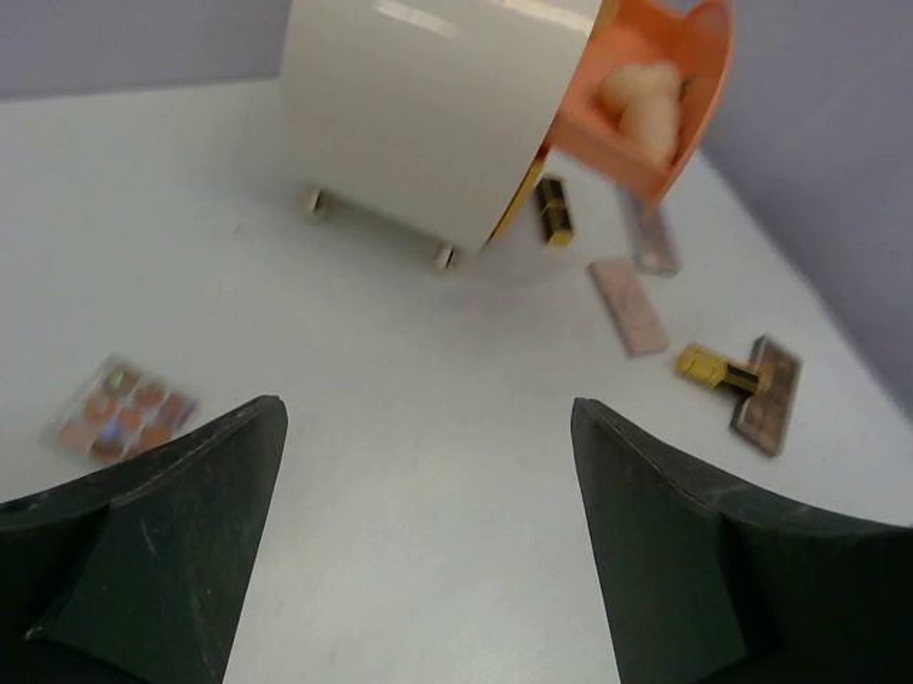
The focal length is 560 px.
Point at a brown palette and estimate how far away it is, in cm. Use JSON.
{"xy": [129, 412], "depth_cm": 37.4}
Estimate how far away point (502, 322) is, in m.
0.507
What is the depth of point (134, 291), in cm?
41.5
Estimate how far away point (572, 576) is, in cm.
42.2
